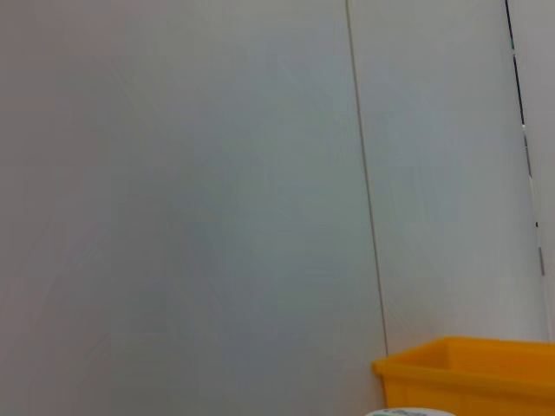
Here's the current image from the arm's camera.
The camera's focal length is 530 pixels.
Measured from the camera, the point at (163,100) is 0.407 m away.
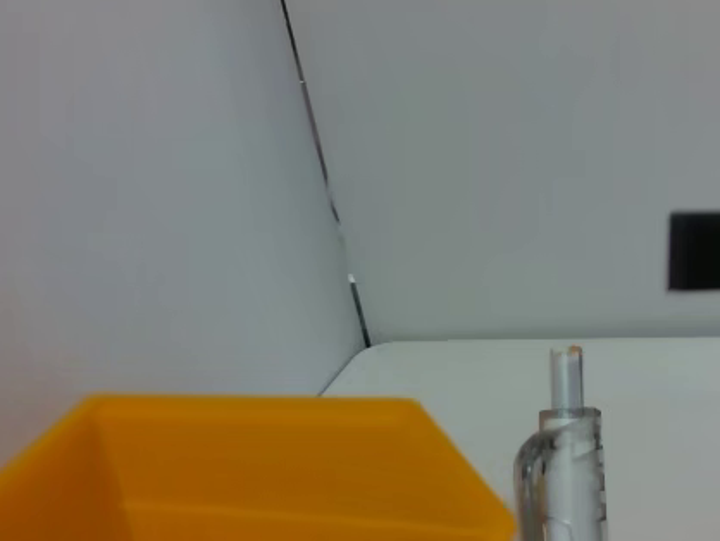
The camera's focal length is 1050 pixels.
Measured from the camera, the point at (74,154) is 0.526 m away.
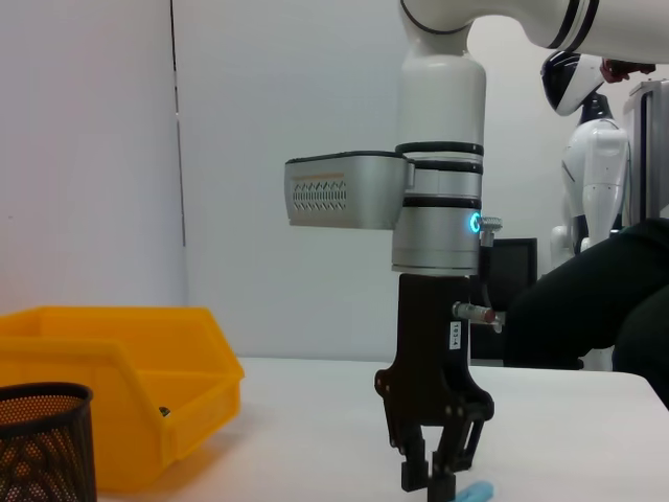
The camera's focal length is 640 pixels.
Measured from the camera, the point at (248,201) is 0.869 m away.
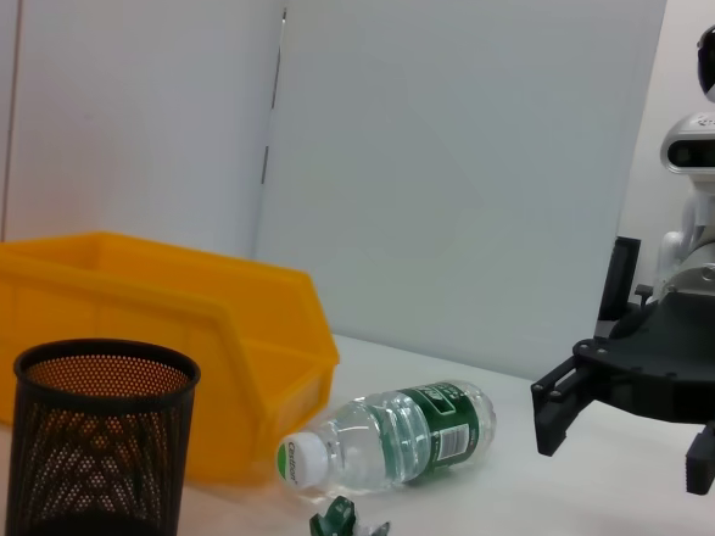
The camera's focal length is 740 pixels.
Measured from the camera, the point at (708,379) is 0.362 m away.
